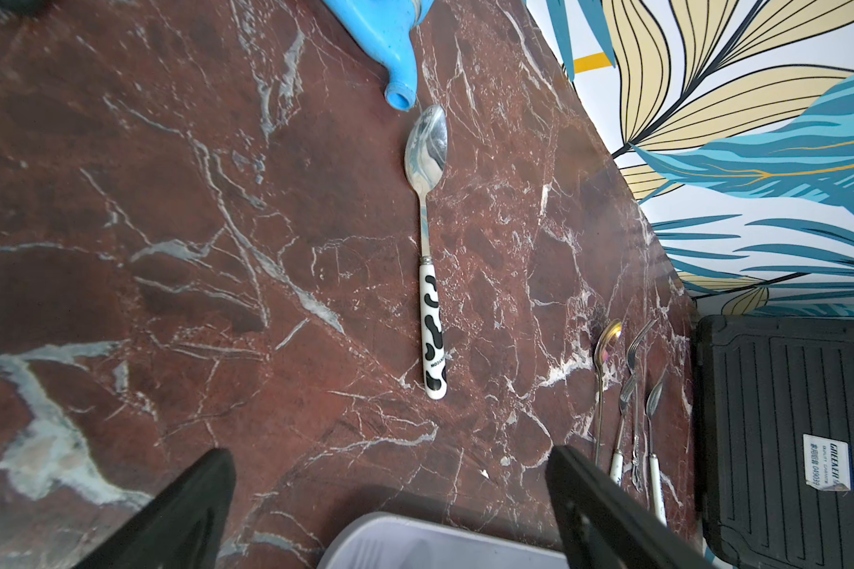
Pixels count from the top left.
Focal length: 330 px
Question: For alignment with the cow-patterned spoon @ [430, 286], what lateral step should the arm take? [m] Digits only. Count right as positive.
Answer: +0.027

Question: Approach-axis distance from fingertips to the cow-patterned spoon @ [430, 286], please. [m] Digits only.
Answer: 0.130

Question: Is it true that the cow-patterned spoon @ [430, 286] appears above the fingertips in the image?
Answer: yes

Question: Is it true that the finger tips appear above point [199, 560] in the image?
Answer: yes

